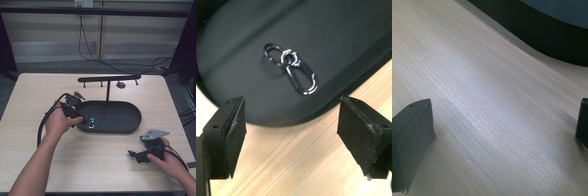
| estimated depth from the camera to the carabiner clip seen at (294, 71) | 7.1 inches. |
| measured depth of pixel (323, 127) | 7.0 inches. |
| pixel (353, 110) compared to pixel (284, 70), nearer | Pixel (353, 110). |
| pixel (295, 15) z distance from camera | 7.4 inches. |
